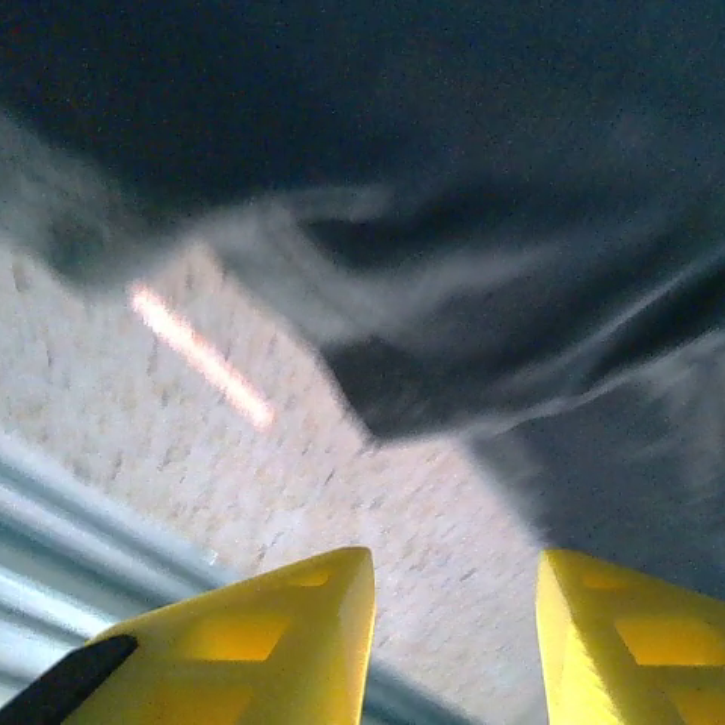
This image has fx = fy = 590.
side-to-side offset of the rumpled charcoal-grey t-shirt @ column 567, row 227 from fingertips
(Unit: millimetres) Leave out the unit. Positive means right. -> 28
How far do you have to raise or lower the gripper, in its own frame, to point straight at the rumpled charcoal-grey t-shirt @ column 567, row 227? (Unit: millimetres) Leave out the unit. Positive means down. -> -35
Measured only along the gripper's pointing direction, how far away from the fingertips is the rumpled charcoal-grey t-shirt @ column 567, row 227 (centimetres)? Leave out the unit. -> 8.4
